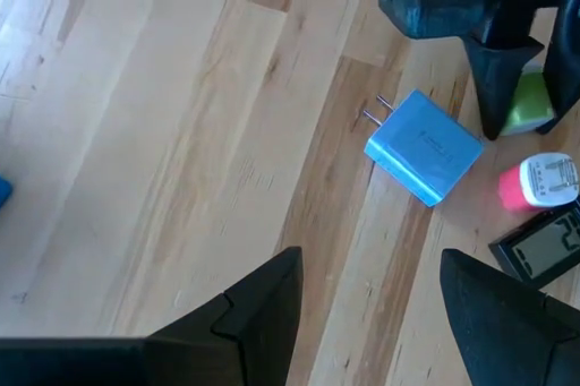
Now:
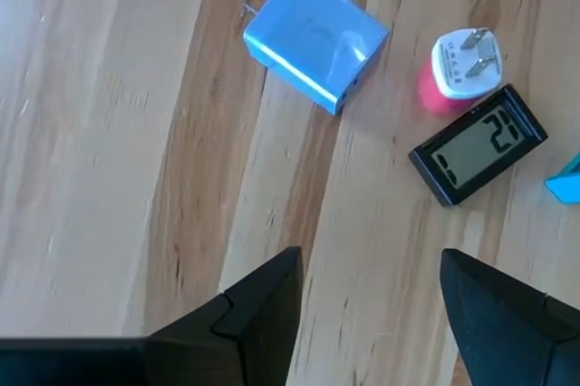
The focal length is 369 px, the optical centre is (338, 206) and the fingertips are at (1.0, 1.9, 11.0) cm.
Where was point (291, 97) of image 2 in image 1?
[392, 189]
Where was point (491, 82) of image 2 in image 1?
[570, 196]
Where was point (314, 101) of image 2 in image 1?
[414, 195]
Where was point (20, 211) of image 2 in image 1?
[156, 266]
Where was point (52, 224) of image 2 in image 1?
[180, 281]
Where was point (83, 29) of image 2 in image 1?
[226, 119]
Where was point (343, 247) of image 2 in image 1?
[430, 320]
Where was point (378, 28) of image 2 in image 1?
[479, 146]
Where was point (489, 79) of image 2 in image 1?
[569, 194]
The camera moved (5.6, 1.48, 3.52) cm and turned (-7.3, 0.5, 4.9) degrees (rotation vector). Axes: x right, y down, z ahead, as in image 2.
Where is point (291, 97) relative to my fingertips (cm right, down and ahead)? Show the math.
Match in image 1: (392, 189)
Lens distortion: small
Without the rotation = (392, 189) rotated by (7.3, -0.5, -4.9) degrees = (386, 137)
Shift in x = 386 - 291 = 95 px
Pixels from centre = 386 - 338 = 48 px
Depth = (focal length * move right - pixels from centre * move ahead) / shift = (369 * 5.6 - 48 * 3.52) / 95 = (2066.4 - 168.96) / 95 = 1897.44 / 95 = 20.0 cm
Right of the camera = (x - centre x) * depth / focal length = (291 - 338) * 20.0 / 369 = -2.5 cm
Down from the camera = (y - centre y) * depth / focal length = (97 - 206) * 20.0 / 369 = -5.9 cm
Offset = (right, down, depth) - fingertips = (-2.5, -5.9, 20.0) - (1.0, 1.9, 11.0) = (-3.5, -7.8, 9.0) cm
Between the fingers? no
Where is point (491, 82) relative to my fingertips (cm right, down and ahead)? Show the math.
Match in image 1: (570, 196)
Lens distortion: small
Without the rotation = (570, 196) rotated by (7.3, -0.5, -4.9) degrees = (565, 129)
Shift in x = 565 - 491 = 74 px
Pixels from centre = 565 - 338 = 227 px
Depth = (focal length * move right - pixels from centre * move ahead) / shift = (369 * 5.6 - 227 * 3.52) / 74 = (2066.4 - 799.04) / 74 = 1267.36 / 74 = 17.1 cm
Right of the camera = (x - centre x) * depth / focal length = (491 - 338) * 17.1 / 369 = 7.1 cm
Down from the camera = (y - centre y) * depth / focal length = (82 - 206) * 17.1 / 369 = -5.7 cm
Offset = (right, down, depth) - fingertips = (7.1, -5.7, 17.1) - (1.0, 1.9, 11.0) = (6.1, -7.6, 6.1) cm
Between the fingers? no
